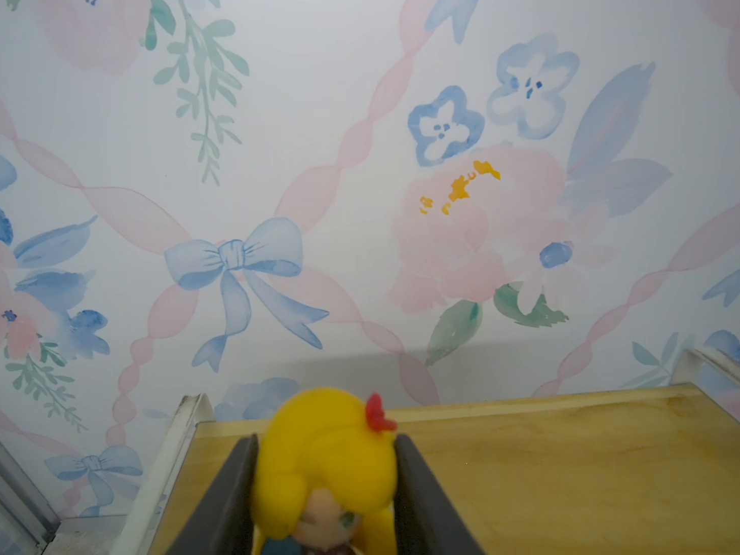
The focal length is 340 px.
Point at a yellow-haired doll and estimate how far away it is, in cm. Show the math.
Pixel: (324, 486)
Edges: (256, 471), (396, 471)
Apparent span = 396 - 256 = 140 px
Actual span ≈ 3.2 cm
Depth = focal length × actual span / apparent span = 340 × 3.2 / 140 = 7.8 cm
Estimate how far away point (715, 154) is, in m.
0.30
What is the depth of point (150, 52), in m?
0.27
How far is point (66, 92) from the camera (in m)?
0.28
